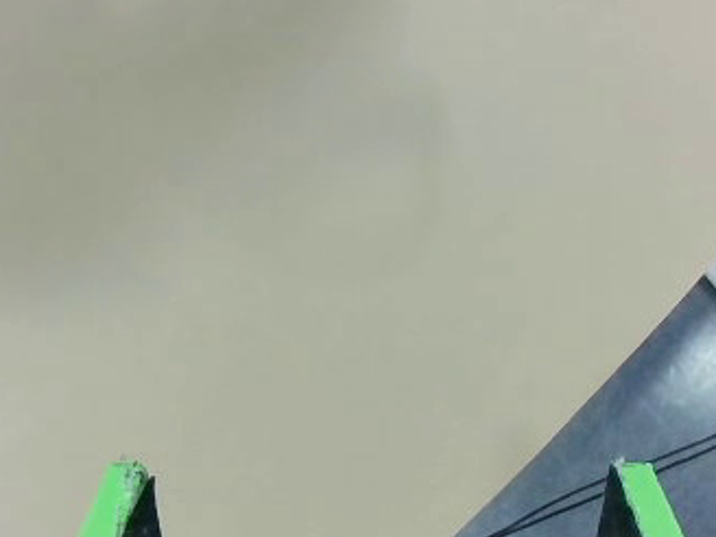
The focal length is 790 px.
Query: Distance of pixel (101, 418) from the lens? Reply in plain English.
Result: Pixel (101, 418) appears at a camera distance of 14.4in.
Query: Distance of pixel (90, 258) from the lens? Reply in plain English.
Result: Pixel (90, 258) appears at a camera distance of 15.0in.
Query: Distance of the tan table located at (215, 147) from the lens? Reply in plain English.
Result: The tan table located at (215, 147) appears at a camera distance of 15.6in.
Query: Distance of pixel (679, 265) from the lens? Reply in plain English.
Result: Pixel (679, 265) appears at a camera distance of 15.6in.
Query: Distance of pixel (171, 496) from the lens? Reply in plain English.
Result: Pixel (171, 496) appears at a camera distance of 14.1in.
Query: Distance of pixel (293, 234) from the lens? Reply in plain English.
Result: Pixel (293, 234) appears at a camera distance of 15.3in.
